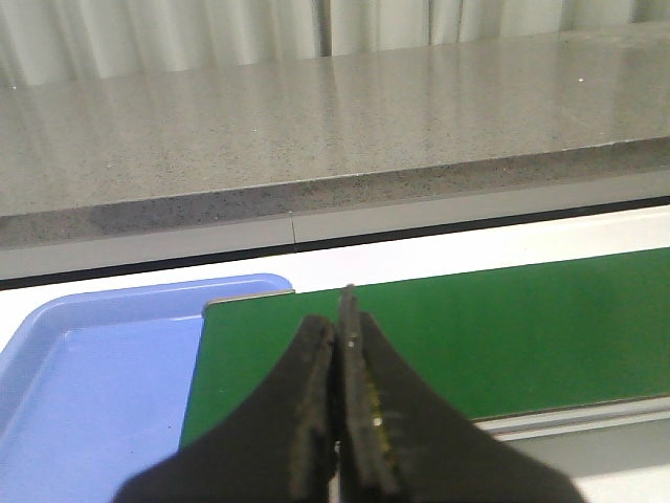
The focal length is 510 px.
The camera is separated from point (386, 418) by 71 millimetres.
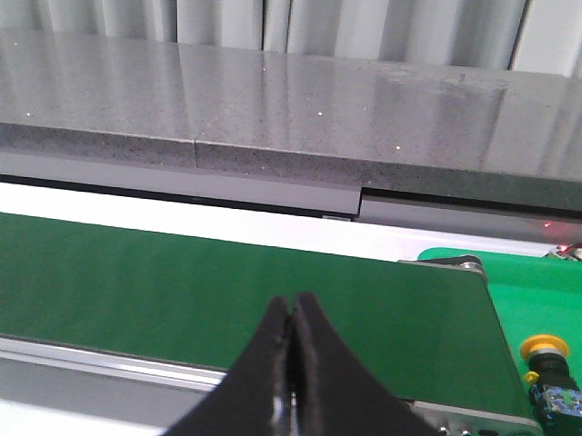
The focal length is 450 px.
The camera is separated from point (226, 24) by 1117 millimetres.
